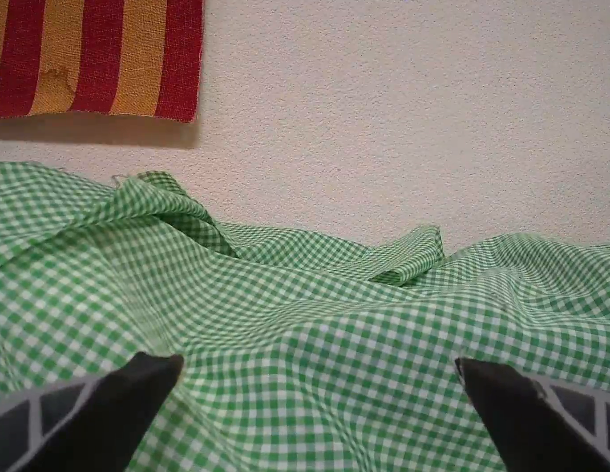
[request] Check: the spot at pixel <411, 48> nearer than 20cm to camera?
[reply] nope
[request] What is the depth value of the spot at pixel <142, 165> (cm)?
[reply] 50.2
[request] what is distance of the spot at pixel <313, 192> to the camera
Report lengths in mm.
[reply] 518
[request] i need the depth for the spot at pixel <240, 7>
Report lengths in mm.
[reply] 492
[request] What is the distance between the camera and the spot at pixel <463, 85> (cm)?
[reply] 51.8
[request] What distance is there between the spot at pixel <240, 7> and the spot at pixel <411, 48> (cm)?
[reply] 20.7
